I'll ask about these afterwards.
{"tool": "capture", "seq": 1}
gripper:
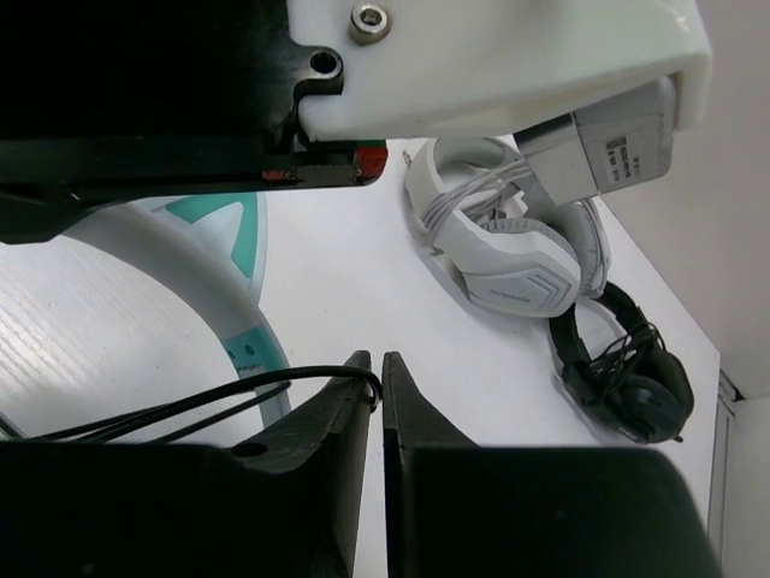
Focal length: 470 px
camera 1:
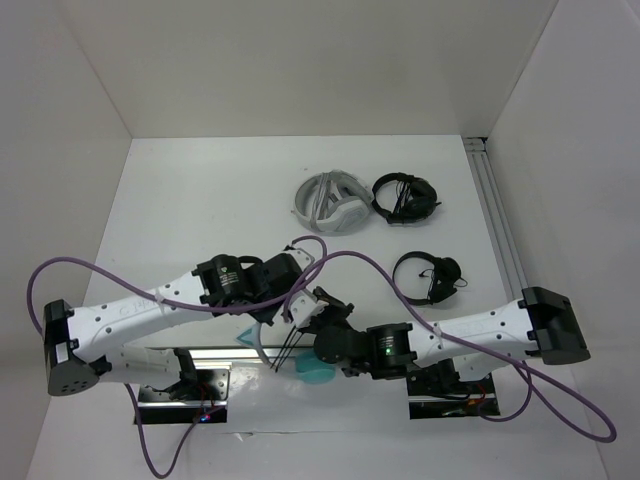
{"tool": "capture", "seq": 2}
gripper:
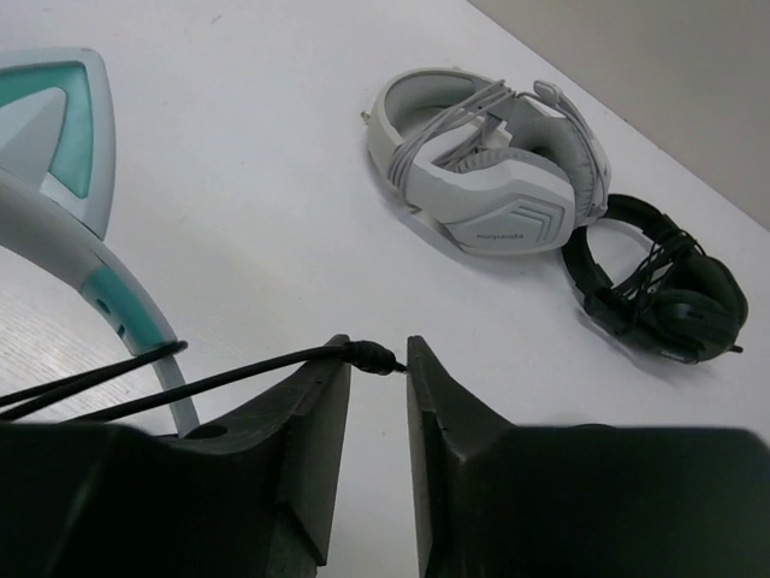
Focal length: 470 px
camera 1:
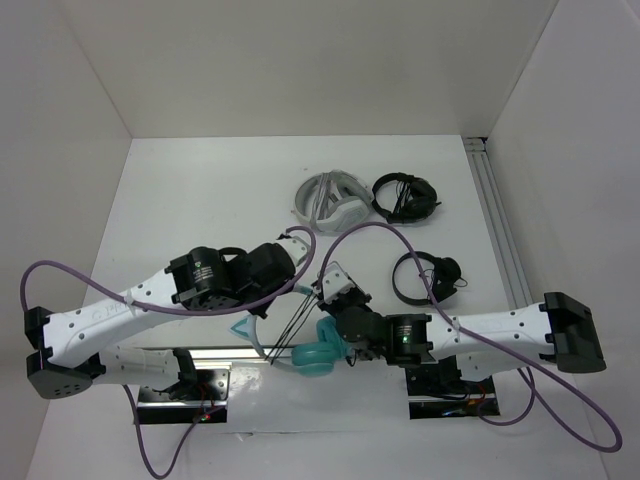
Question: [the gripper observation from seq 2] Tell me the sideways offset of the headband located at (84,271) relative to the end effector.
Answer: Estimate: 6.5 cm to the left.

